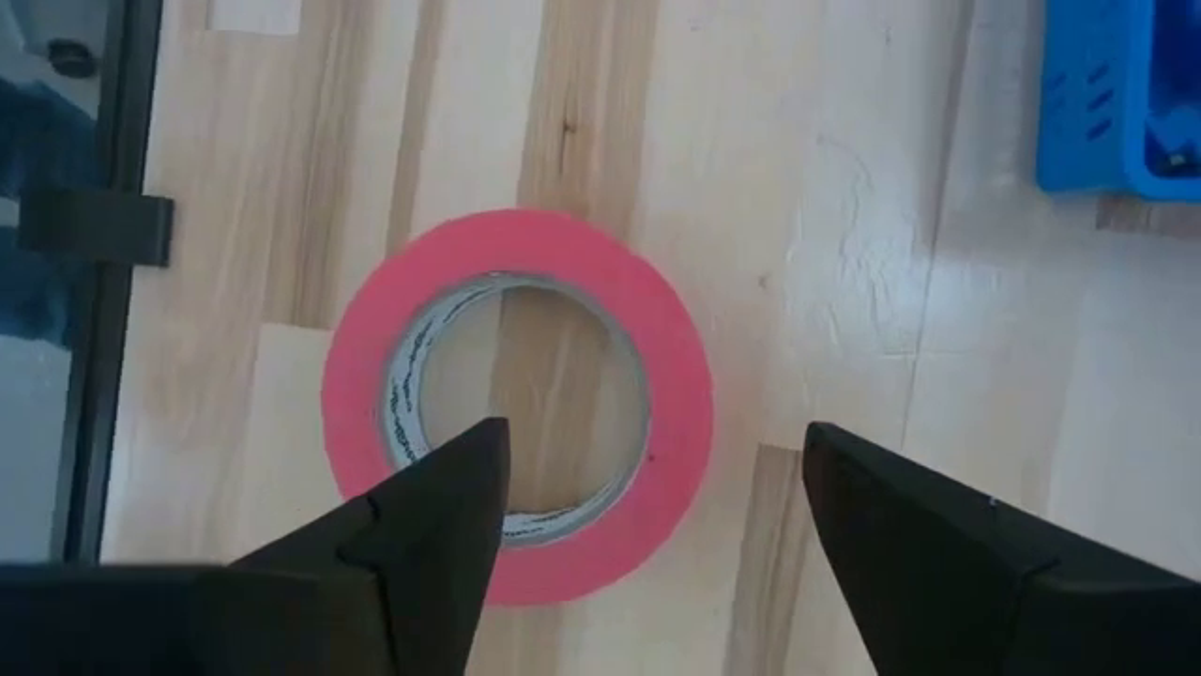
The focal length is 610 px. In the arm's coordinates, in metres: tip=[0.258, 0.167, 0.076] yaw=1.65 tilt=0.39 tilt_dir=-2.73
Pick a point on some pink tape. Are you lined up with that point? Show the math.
Pink tape: at (545, 245)
Spot straight below the gripper: (671, 411)
Offset right in the image ≈ -0.035 m
Offset up in the image ≈ 0.047 m
Image right, in the arm's axes = (cos(yaw), sin(yaw)) = (cos(1.65), sin(1.65)) = (-0.079, 0.997)
Image up, in the arm's axes = (-sin(yaw), cos(yaw)) = (-0.997, -0.079)
Move = offset right × image right + offset up × image up = -0.035 × (-0.079, 0.997) + 0.047 × (-0.997, -0.079) = (-0.044, -0.039) m
Target = tip + move = (0.258, 0.167) + (-0.044, -0.039) = (0.214, 0.128) m
Length of the move = √((-0.044)² + (-0.039)²) = 0.059 m
Lined up (within 0.02 m)? 0.059 ≥ 0.02, so no
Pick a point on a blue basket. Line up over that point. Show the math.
Blue basket: at (1119, 121)
Spot straight below the gripper: (671, 411)
Offset right in the image ≈ 0.097 m
Offset up in the image ≈ 0.067 m
Image right, in the arm's axes = (cos(yaw), sin(yaw)) = (cos(1.65), sin(1.65)) = (-0.079, 0.997)
Image up, in the arm's axes = (-sin(yaw), cos(yaw)) = (-0.997, -0.079)
Move = offset right × image right + offset up × image up = 0.097 × (-0.079, 0.997) + 0.067 × (-0.997, -0.079) = (-0.074, 0.091) m
Target = tip + move = (0.258, 0.167) + (-0.074, 0.091) = (0.184, 0.258) m
Length of the move = √((-0.074)² + 0.091²) = 0.117 m
Lined up before the move (within 0.02 m)? 0.117 ≥ 0.02, so no
